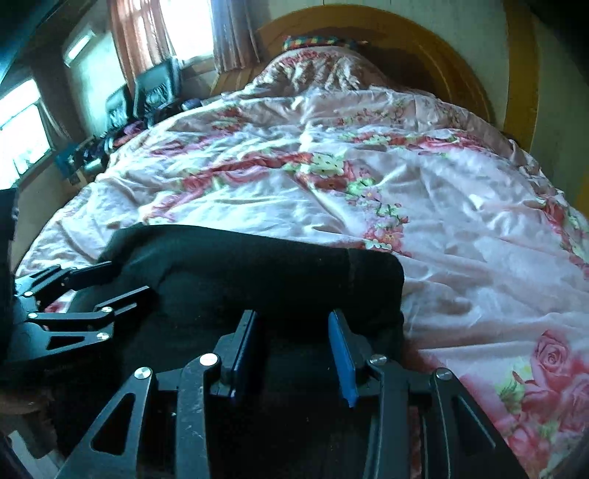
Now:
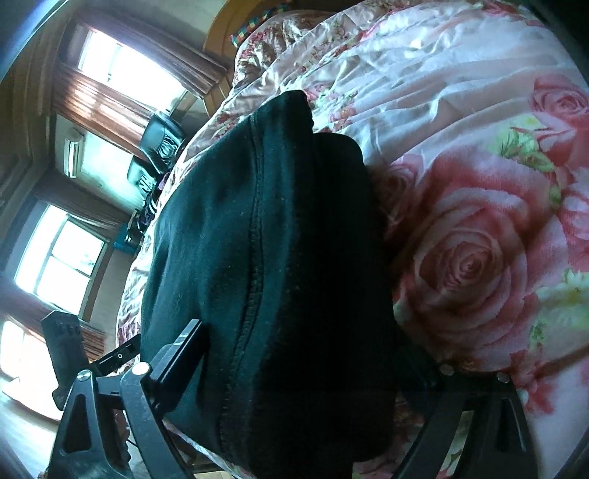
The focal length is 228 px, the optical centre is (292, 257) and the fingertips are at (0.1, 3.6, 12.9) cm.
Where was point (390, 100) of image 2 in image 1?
[441, 265]
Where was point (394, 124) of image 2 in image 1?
[436, 308]
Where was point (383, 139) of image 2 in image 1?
[420, 321]
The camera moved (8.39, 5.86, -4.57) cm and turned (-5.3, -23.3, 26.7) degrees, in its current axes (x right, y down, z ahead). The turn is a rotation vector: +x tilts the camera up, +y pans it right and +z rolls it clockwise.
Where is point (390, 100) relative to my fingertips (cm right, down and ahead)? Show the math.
In image 1: (441, 265)
Lens distortion: significant, but it mostly cancels in the depth
Corrected for the turn = (441, 265) rotated by (5.3, 23.3, -26.7) degrees = (609, 110)
Shift in x = 609 − 390 = 219 px
Pixels from centre = 609 − 292 = 317 px
Depth = (focal length × move right − pixels from centre × move ahead) / shift = (228 × 8.39 − 317 × (-4.57)) / 219 = (1912.92 − (-1448.69)) / 219 = 3361.61 / 219 = 15.3 cm
Right of the camera ≈ 8.7 cm
Down from the camera ≈ -14.1 cm
From the fingertips = (right, down, depth) − fingertips = (8.7, -14.1, 15.3) − (0.1, 3.6, 12.9) = (8.6, -17.7, 2.4) cm
Between the fingers? no
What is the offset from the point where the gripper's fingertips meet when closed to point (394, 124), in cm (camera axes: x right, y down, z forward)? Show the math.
In image 1: (436, 308)
Lens distortion: too large to triangulate
Depth ≈ 13.4 cm
Right of the camera ≈ 7.5 cm
Down from the camera ≈ -9.8 cm
From the fingertips = (right, down, depth) − fingertips = (7.5, -9.8, 13.4) − (0.1, 3.6, 12.9) = (7.4, -13.4, 0.5) cm
Between the fingers? no
